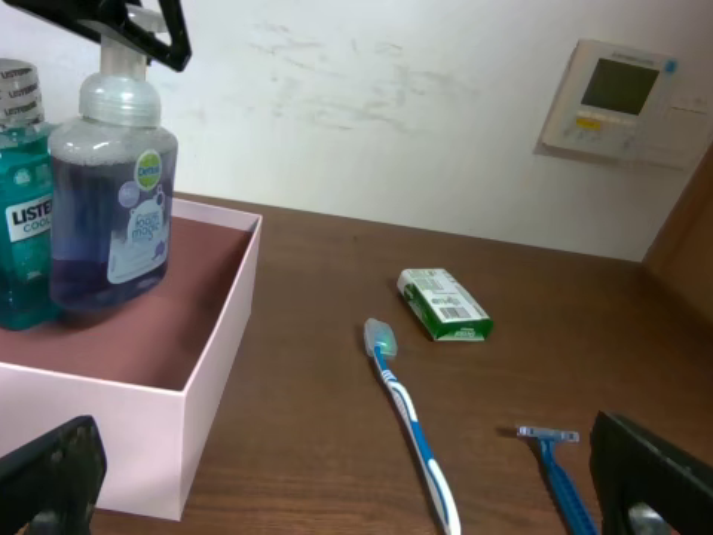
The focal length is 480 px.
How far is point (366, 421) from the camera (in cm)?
33.1
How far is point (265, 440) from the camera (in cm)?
30.0
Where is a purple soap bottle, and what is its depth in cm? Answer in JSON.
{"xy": [113, 210], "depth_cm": 26.2}
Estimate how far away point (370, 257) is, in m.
0.549
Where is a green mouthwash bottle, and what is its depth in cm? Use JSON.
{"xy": [6, 195], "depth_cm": 28.8}
